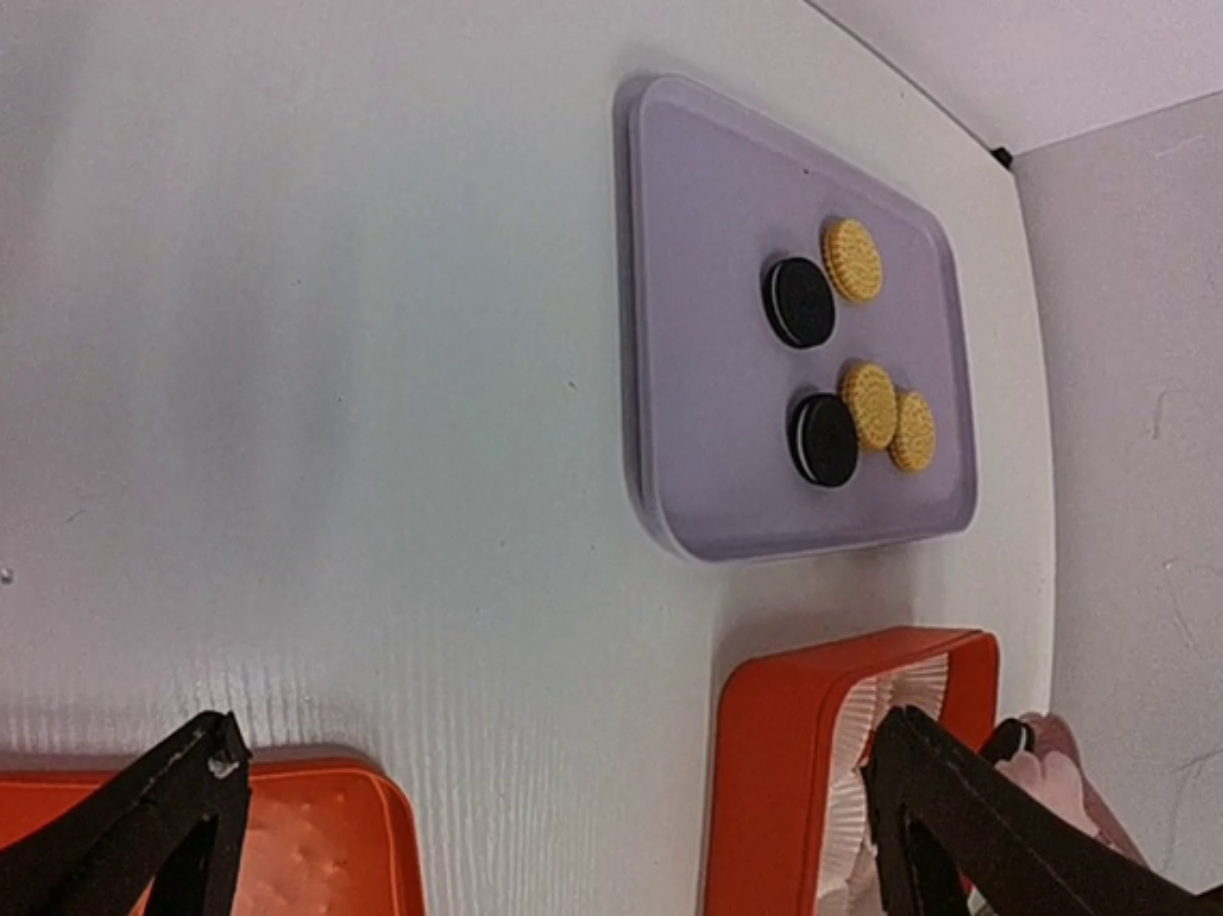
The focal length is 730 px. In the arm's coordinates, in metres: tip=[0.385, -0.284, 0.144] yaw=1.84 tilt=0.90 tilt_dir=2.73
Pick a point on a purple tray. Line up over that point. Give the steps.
Purple tray: at (734, 196)
Spot straight below the gripper: (277, 643)
Offset right in the image ≈ 0.200 m
Offset up in the image ≈ 0.196 m
Image right, in the arm's axes = (cos(yaw), sin(yaw)) = (cos(1.84), sin(1.84)) = (-0.266, 0.964)
Image up, in the arm's axes = (-sin(yaw), cos(yaw)) = (-0.964, -0.266)
Move = offset right × image right + offset up × image up = 0.200 × (-0.266, 0.964) + 0.196 × (-0.964, -0.266) = (-0.242, 0.141) m
Goal = tip + move = (0.385, -0.284) + (-0.242, 0.141) = (0.143, -0.143) m
Distance to move = √((-0.242)² + 0.141²) = 0.280 m
Lined up before moving (within 0.02 m)? 0.280 ≥ 0.02, so no
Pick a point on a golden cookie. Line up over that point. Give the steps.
Golden cookie: at (852, 262)
Spot straight below the gripper: (277, 643)
Offset right in the image ≈ 0.286 m
Offset up in the image ≈ 0.180 m
Image right, in the arm's axes = (cos(yaw), sin(yaw)) = (cos(1.84), sin(1.84)) = (-0.266, 0.964)
Image up, in the arm's axes = (-sin(yaw), cos(yaw)) = (-0.964, -0.266)
Move = offset right × image right + offset up × image up = 0.286 × (-0.266, 0.964) + 0.180 × (-0.964, -0.266) = (-0.250, 0.228) m
Goal = tip + move = (0.385, -0.284) + (-0.250, 0.228) = (0.135, -0.056) m
Distance to move = √((-0.250)² + 0.228²) = 0.338 m
Lined up before moving (within 0.02 m)? 0.338 ≥ 0.02, so no
